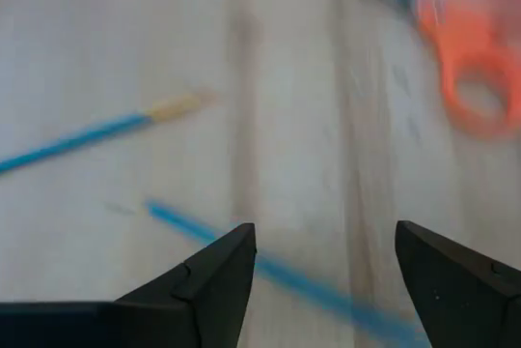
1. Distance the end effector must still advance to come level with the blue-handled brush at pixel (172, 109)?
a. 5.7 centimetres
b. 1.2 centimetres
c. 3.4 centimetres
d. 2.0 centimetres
a
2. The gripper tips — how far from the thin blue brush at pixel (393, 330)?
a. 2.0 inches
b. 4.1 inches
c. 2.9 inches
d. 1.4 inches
a
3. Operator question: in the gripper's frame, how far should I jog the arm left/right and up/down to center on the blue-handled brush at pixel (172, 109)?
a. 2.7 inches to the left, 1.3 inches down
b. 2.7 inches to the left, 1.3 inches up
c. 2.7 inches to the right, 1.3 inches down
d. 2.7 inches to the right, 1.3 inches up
b
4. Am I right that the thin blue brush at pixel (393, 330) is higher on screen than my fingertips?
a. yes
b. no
b
